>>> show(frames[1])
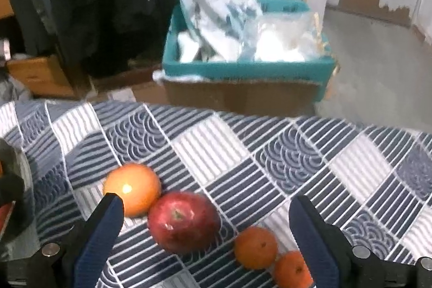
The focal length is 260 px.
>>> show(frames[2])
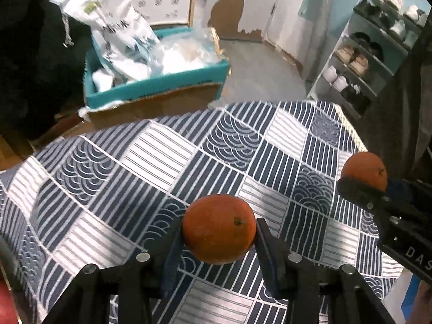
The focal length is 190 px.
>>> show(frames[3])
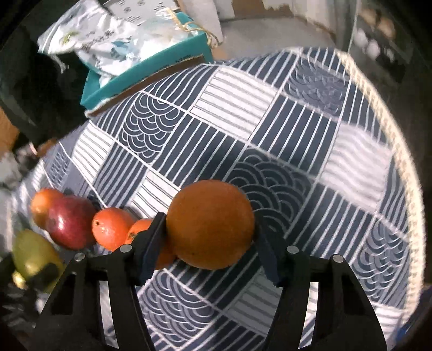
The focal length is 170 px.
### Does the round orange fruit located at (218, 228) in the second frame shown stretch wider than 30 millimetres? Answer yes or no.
yes

